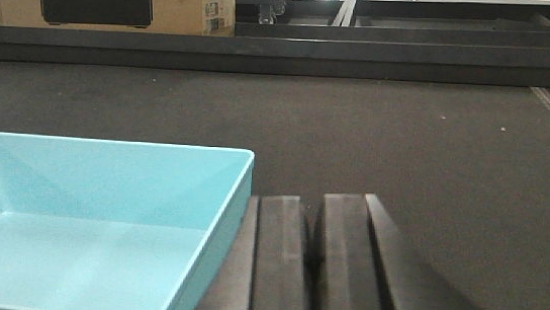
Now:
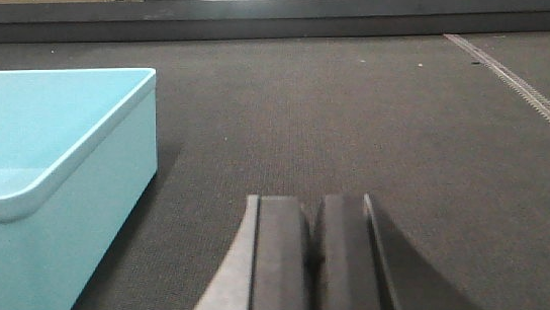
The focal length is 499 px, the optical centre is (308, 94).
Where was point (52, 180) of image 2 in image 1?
[175, 300]
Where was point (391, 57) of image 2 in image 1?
[473, 114]
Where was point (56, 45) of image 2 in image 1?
[156, 72]
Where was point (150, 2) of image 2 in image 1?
[241, 35]
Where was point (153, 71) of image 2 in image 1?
[252, 154]
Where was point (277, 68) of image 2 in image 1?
[358, 119]
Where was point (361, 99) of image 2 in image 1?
[440, 169]
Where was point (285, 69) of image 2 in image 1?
[365, 121]
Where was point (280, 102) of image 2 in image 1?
[360, 165]
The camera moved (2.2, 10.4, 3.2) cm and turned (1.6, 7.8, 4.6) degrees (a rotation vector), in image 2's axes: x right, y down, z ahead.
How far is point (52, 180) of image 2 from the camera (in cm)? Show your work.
Same point in image 1: (175, 300)
Lens distortion: small
Without the rotation = (175, 300) rotated by (-1.6, -7.8, -4.6) degrees = (116, 340)
Parallax in y = 340 − 180 = 160 px
Pixels from centre = 340 − 94 = 246 px
Depth = (focal length × move down − pixels from centre × move ahead) / parallax = (499 × 10.4 − 246 × 3.2) / 160 = (5189.6 − 787.2) / 160 = 4402.4 / 160 = 27.5 cm
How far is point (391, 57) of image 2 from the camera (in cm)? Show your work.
Same point in image 1: (473, 114)
Lens distortion: small
Without the rotation = (473, 114) rotated by (-1.6, -7.8, -4.6) degrees = (402, 117)
Parallax in y = 117 − 57 = 60 px
Pixels from centre = 117 − 94 = 23 px
Depth = (focal length × move down − pixels from centre × move ahead) / parallax = (499 × 10.4 − 23 × 3.2) / 60 = (5189.6 − 73.6) / 60 = 5116 / 60 = 85.3 cm
